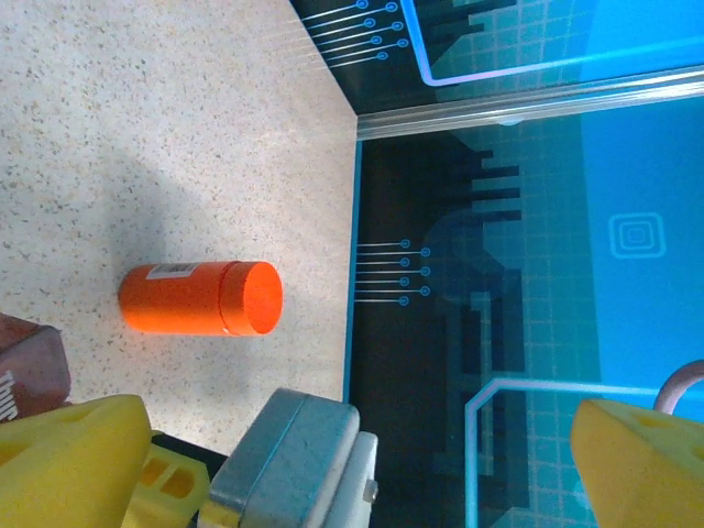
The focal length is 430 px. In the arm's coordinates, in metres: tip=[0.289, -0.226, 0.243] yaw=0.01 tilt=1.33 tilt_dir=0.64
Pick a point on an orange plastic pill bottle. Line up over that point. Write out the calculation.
Orange plastic pill bottle: at (199, 297)
Where the gripper would land: (50, 396)
Error right in the picture ≈ 0.146 m
Error up in the picture ≈ 0.038 m
Picture right, in the arm's axes = (cos(yaw), sin(yaw)) = (cos(0.01), sin(0.01)) = (1.000, 0.010)
Picture up, in the arm's axes = (-sin(yaw), cos(yaw)) = (-0.010, 1.000)
Move = error right × picture right + error up × picture up = 0.146 × (1.000, 0.010) + 0.038 × (-0.010, 1.000) = (0.146, 0.039) m
Goal = tip + move = (0.289, -0.226) + (0.146, 0.039) = (0.435, -0.187) m
Length of the move = √(0.146² + 0.039²) = 0.151 m
Lined up before moving (within 0.02 m)? 0.151 ≥ 0.02, so no
